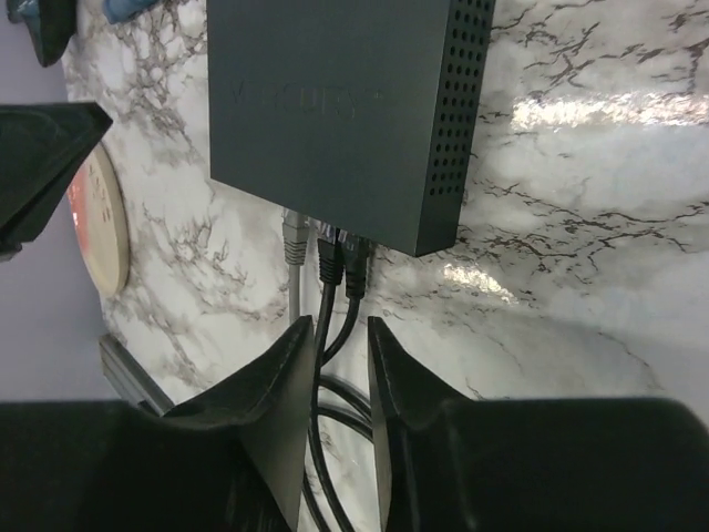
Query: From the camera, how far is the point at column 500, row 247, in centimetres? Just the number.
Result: 15.9
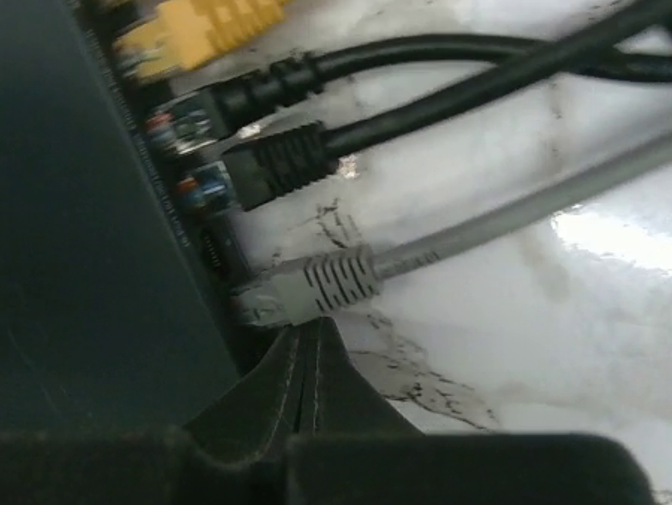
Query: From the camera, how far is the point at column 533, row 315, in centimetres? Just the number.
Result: 13.8
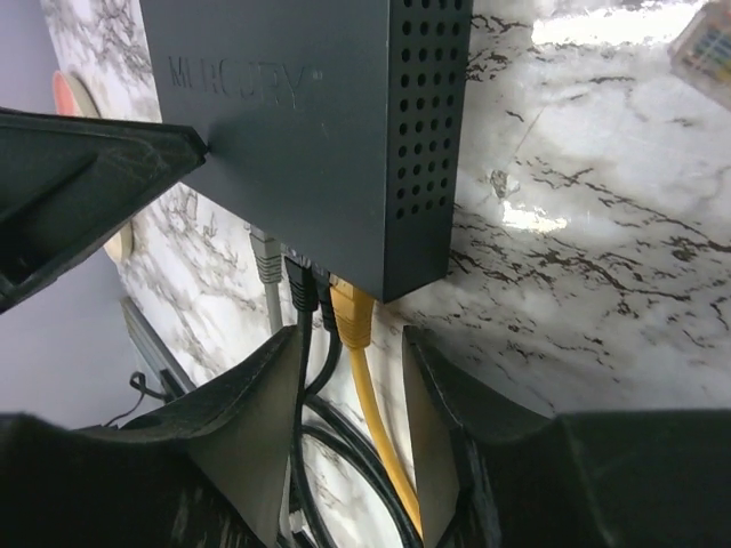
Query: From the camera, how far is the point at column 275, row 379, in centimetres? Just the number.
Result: 10.8
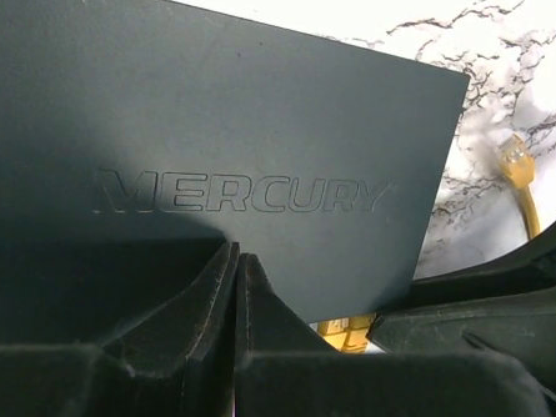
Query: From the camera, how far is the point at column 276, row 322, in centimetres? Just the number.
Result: 9.0
